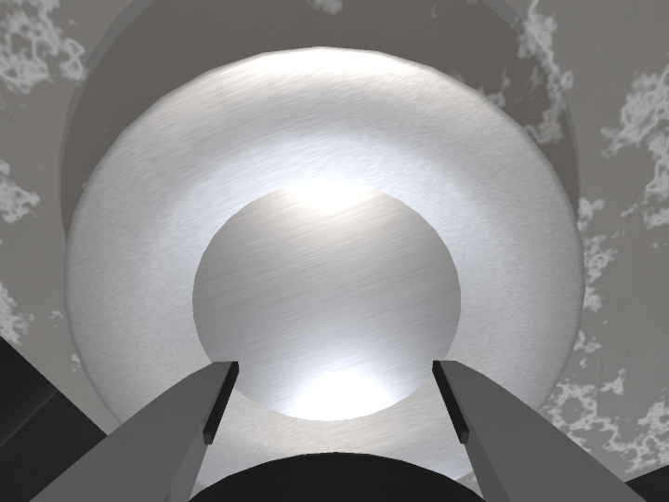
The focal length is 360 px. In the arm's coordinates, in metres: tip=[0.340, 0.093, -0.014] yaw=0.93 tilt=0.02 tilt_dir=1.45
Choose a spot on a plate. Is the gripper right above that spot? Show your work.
Plate: at (323, 257)
Where the gripper would land: (333, 286)
Offset right in the image ≈ -0.005 m
Offset up in the image ≈ 0.016 m
Image right, in the arm's axes = (cos(yaw), sin(yaw)) = (cos(0.93), sin(0.93)) = (0.598, 0.802)
Image up, in the arm's axes = (-sin(yaw), cos(yaw)) = (-0.802, 0.598)
Move = offset right × image right + offset up × image up = -0.005 × (0.598, 0.802) + 0.016 × (-0.802, 0.598) = (-0.016, 0.006) m
New position = tip + move = (0.340, 0.093) + (-0.016, 0.006) = (0.324, 0.099) m
Length of the move = √((-0.016)² + 0.006²) = 0.017 m
Lined up (within 0.02 m)? 0.017 < 0.02, so yes
